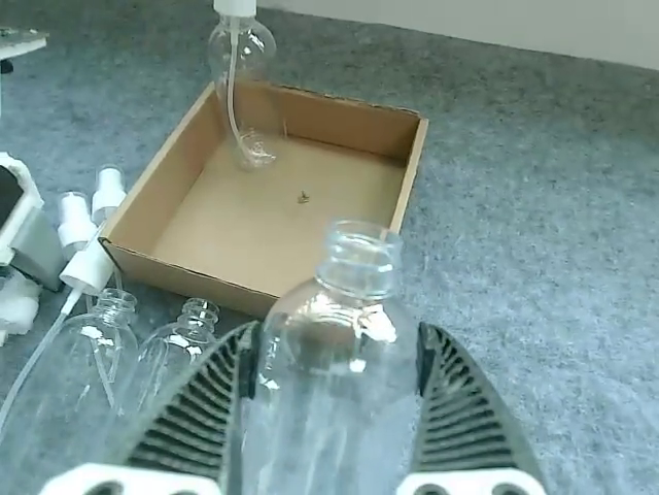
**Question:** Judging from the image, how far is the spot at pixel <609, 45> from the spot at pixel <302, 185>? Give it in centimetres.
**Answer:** 29.9

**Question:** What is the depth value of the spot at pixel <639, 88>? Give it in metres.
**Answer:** 0.393

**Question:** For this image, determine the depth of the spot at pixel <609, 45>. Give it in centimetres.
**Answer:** 40.1

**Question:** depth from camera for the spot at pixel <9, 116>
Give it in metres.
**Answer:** 0.361

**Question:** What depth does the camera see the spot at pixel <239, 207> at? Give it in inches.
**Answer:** 12.3

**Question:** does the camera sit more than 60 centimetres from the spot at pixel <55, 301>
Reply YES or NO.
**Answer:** NO

